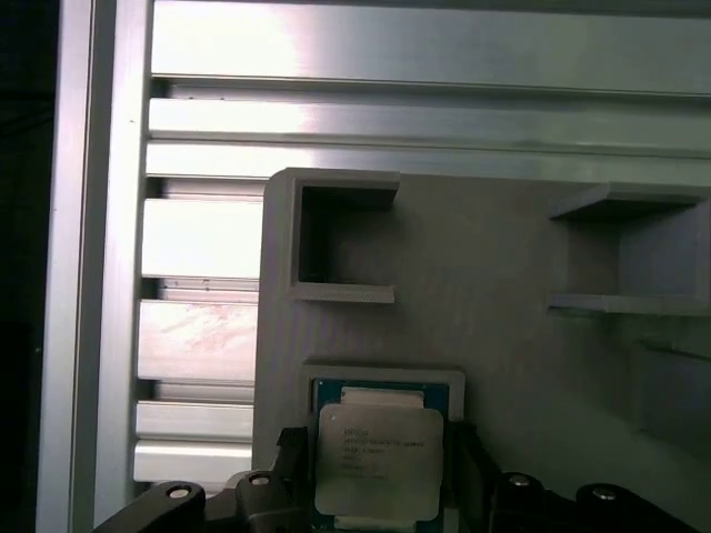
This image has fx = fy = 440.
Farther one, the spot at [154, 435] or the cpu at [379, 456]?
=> spot at [154, 435]
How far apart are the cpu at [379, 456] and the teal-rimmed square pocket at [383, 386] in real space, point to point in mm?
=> 23
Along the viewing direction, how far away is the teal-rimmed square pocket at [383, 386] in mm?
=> 153
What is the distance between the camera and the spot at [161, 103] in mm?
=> 175
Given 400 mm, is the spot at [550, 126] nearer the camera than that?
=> Yes
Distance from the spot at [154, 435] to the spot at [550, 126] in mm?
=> 199
